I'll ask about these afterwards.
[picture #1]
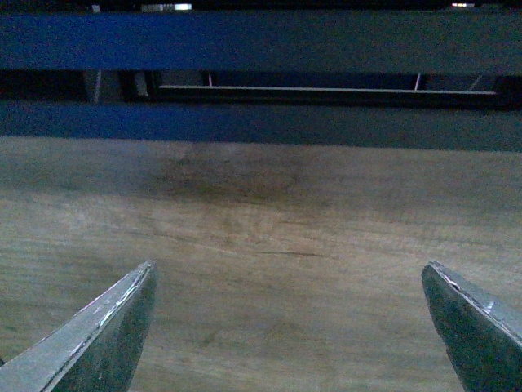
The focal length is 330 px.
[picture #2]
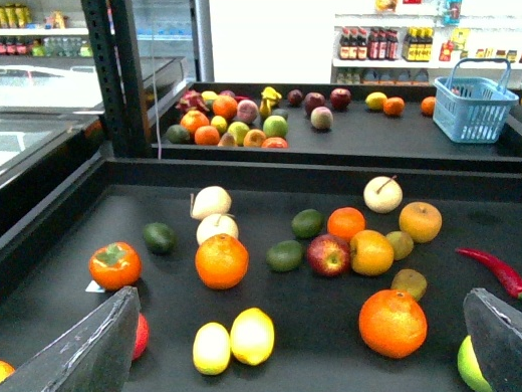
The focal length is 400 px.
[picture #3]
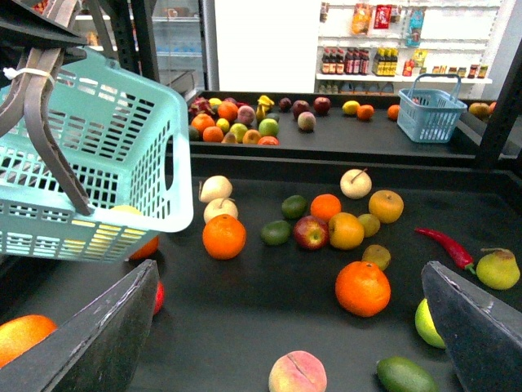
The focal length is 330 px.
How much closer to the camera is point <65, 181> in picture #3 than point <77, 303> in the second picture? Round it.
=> 17 inches
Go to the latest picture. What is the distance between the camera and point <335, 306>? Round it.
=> 25 inches
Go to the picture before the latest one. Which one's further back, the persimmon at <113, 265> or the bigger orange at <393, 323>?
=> The persimmon
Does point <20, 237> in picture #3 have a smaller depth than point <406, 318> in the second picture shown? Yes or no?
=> Yes
